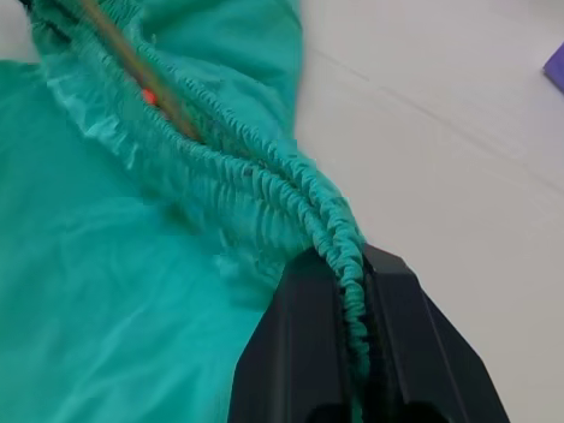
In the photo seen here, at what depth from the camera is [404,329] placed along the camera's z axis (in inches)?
2.58

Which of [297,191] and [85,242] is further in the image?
[85,242]

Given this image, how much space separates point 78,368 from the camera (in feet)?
0.603

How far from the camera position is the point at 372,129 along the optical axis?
0.300m

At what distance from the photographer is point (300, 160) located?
0.340ft

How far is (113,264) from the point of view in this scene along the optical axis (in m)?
0.209

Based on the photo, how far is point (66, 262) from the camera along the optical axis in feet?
0.681

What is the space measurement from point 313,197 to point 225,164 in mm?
44

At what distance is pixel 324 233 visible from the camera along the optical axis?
3.47 inches

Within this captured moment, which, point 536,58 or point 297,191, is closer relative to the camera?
point 297,191

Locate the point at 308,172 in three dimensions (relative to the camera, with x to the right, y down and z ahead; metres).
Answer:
(0.006, -0.008, 0.098)

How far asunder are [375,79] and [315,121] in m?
0.068

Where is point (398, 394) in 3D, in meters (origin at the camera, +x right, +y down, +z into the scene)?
(0.015, 0.023, 0.059)

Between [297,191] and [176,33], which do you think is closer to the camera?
[297,191]

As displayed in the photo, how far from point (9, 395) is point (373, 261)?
6.47 inches

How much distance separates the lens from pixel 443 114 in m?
0.327

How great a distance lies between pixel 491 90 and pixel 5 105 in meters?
0.327

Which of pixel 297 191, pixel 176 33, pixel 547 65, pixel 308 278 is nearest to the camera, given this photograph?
pixel 308 278

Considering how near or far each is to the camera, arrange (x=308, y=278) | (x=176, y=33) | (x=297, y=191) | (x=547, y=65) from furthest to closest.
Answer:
(x=547, y=65)
(x=176, y=33)
(x=297, y=191)
(x=308, y=278)

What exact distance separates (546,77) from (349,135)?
216mm

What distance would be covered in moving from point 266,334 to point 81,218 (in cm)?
17.7

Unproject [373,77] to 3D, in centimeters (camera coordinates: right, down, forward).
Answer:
(6.4, -9.4, 33.1)

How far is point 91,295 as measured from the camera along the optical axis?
0.202 meters
